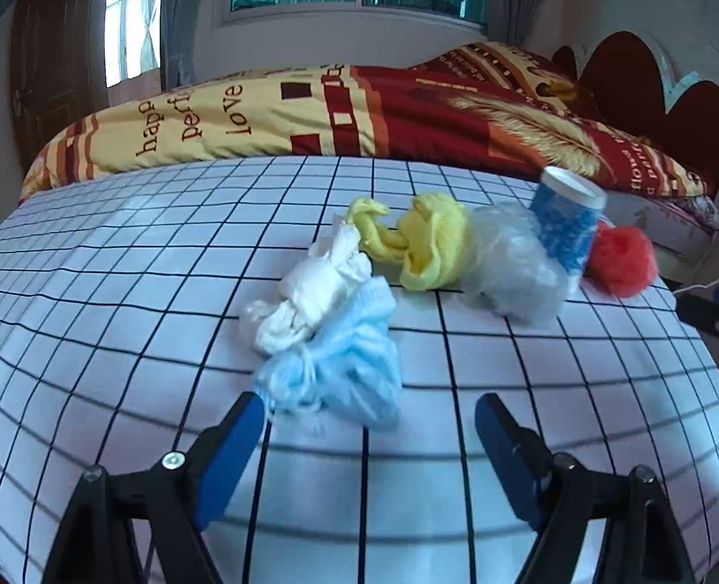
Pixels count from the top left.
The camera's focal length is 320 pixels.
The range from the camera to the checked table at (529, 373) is 15.9 centimetres.
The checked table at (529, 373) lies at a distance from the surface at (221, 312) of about 19.3 centimetres.
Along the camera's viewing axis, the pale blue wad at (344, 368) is 13.3 centimetres out.
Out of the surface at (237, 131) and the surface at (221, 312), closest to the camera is the surface at (221, 312).
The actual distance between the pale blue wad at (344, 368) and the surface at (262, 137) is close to 41.9 centimetres.
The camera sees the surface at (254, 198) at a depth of 30.7 centimetres.
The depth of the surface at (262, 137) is 42.1 centimetres.
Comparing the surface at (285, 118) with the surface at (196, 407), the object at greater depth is the surface at (285, 118).
